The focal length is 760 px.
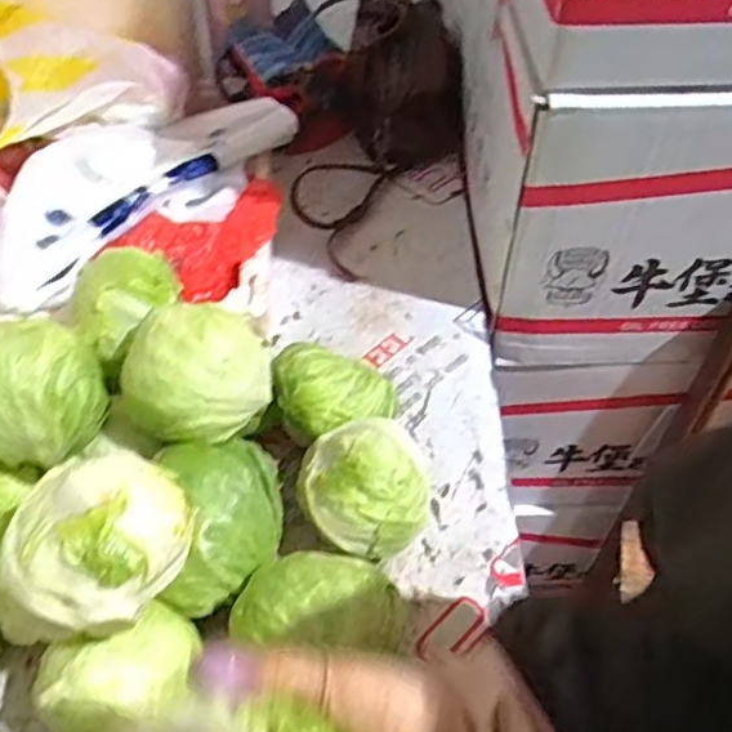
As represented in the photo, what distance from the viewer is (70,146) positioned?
0.797 m

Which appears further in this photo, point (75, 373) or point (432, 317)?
point (432, 317)

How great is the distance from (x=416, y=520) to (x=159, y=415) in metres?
0.207

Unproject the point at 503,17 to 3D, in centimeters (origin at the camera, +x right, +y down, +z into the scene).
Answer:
(12.7, -32.7, 73.3)

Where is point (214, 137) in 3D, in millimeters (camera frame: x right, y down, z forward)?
(-167, -250, 834)

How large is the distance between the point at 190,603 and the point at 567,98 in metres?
0.495

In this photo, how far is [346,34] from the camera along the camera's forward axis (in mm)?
1111

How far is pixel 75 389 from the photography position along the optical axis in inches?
21.25

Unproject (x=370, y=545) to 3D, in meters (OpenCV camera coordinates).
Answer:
(0.003, 0.137, 0.573)

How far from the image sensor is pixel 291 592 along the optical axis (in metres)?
0.499

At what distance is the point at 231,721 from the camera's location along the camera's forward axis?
295 millimetres

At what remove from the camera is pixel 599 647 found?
343 millimetres

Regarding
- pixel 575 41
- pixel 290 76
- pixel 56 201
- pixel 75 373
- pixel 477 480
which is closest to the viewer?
pixel 75 373

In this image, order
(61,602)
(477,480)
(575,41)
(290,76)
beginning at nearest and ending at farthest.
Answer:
(61,602), (575,41), (477,480), (290,76)

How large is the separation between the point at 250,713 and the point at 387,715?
0.203 feet

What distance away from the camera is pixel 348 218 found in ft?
2.910

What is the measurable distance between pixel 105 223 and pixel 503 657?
0.583 m

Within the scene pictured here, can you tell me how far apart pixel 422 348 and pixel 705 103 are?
12.72 inches

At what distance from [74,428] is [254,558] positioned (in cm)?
16.3

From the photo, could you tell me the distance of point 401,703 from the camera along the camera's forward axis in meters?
0.329

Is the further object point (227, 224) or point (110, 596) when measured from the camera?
point (227, 224)

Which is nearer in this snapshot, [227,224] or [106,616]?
[106,616]

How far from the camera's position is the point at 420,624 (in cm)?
58.3
